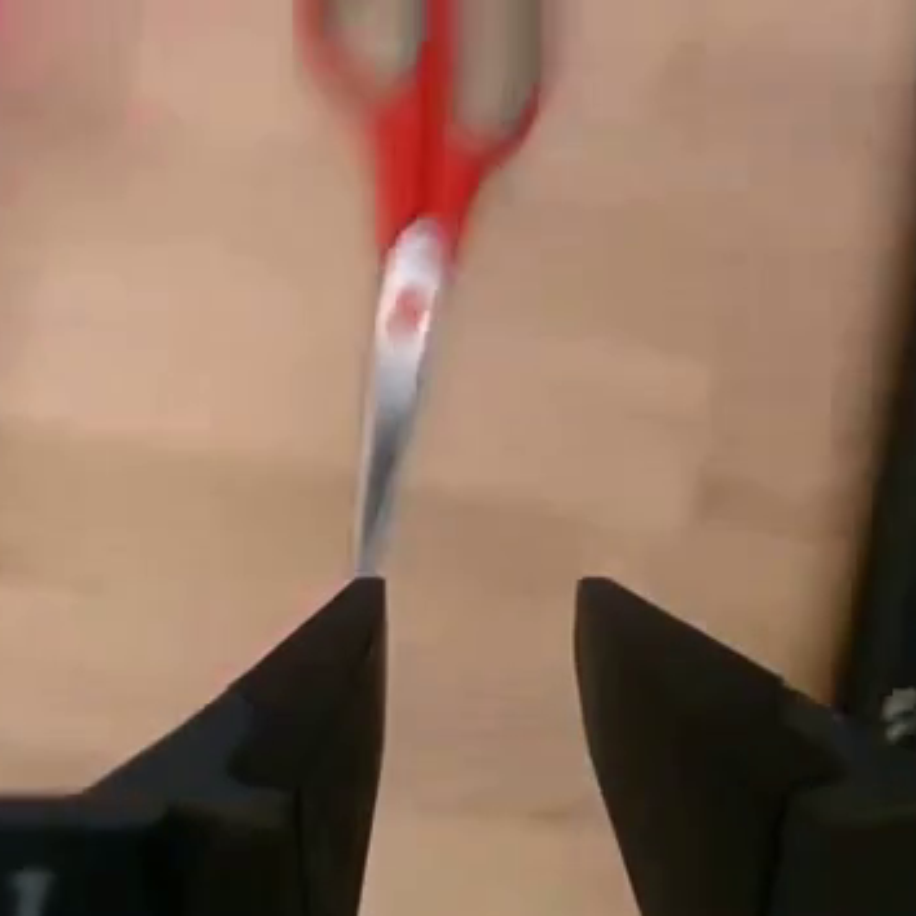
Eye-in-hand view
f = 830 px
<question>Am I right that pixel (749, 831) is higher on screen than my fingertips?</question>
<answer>No</answer>
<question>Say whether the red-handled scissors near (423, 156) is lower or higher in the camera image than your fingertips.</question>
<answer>Higher</answer>
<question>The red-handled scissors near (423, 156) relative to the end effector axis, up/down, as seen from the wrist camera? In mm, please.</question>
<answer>Up: 55 millimetres</answer>
